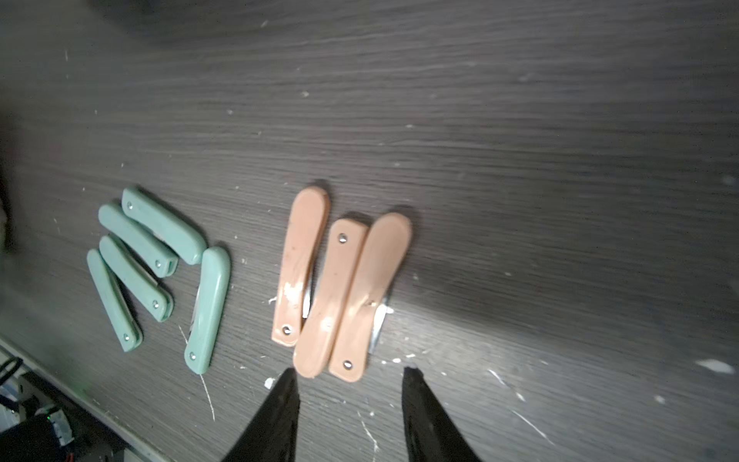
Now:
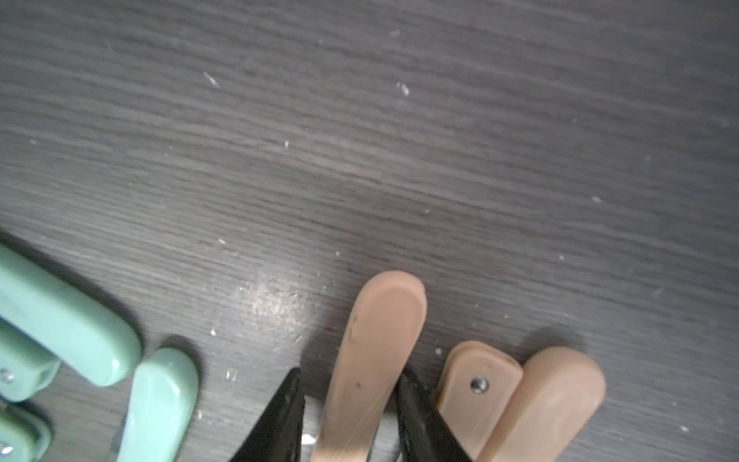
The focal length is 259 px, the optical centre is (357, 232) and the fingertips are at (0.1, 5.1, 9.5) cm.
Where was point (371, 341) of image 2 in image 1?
[298, 224]
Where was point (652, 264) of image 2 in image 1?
[452, 158]
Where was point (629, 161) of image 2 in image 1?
[422, 99]
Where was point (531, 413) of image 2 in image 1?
[367, 251]
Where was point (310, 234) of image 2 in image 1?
[273, 176]
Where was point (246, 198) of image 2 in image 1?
[245, 163]
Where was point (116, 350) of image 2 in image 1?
[196, 246]
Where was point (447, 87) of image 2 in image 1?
[324, 87]
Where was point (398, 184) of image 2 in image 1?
[309, 141]
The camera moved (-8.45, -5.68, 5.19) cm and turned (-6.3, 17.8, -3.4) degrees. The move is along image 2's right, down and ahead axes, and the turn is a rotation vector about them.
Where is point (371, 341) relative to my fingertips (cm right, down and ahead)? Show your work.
Same point in image 1: (298, 224)
Lens distortion: small
Without the rotation = (298, 224) rotated by (6.3, -17.8, 3.4) degrees = (204, 185)
Disparity in x = 204 − 371 = -167 px
Pixels from centre = 204 − 357 = -153 px
Depth = (focal length × move right − pixels from centre × move ahead) / disparity = (259 × (-8.45) − (-153) × 5.19) / (-167) = (-2188.55 − (-794.07)) / (-167) = -1394.48 / (-167) = 8.4 cm
Right of the camera ≈ 0.4 cm
Down from the camera ≈ 3.3 cm
Offset = (right, down, depth) − fingertips = (0.4, 3.3, 8.4) − (0.1, 5.1, 9.5) = (0.3, -1.8, -1.1) cm
Is that point where the fingertips would close? no
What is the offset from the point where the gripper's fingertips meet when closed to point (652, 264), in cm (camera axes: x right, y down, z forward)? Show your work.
Same point in image 1: (452, 158)
Lens distortion: small
Without the rotation = (452, 158) rotated by (6.3, -17.8, 3.4) degrees = (374, 135)
Disparity in x = 374 − 652 = -278 px
Pixels from centre = 374 − 357 = 17 px
Depth = (focal length × move right − pixels from centre × move ahead) / disparity = (259 × (-8.45) − 17 × 5.19) / (-278) = (-2188.55 − 88.23) / (-278) = -2276.78 / (-278) = 8.2 cm
Right of the camera = (x − centre x) × depth / focal length = (652 − 357) × 8.2 / 259 = 9.3 cm
Down from the camera = (y − centre y) × depth / focal length = (264 − 232) × 8.2 / 259 = 1.0 cm
Offset = (right, down, depth) − fingertips = (9.3, 1.0, 8.2) − (0.1, 5.1, 9.5) = (9.2, -4.1, -1.3) cm
Is that point where the fingertips would close? no
